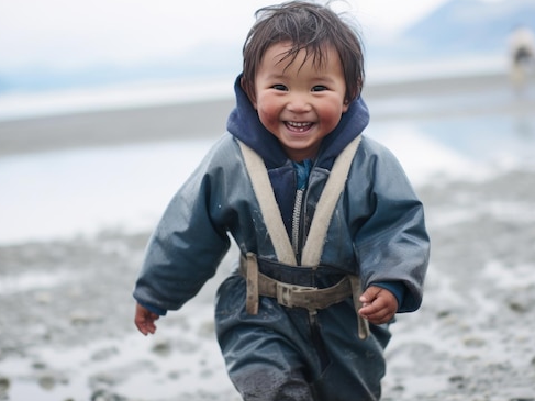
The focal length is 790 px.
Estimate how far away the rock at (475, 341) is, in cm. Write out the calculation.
Opposite edges: (463, 340), (485, 341)
True size ≈ 12.5 cm
Size in the image = √((485 − 463)² + (341 − 340)²) = 22 px
Distance = focal length × true size / size in the image = 790 × 12.5 / 22 = 448.9 cm
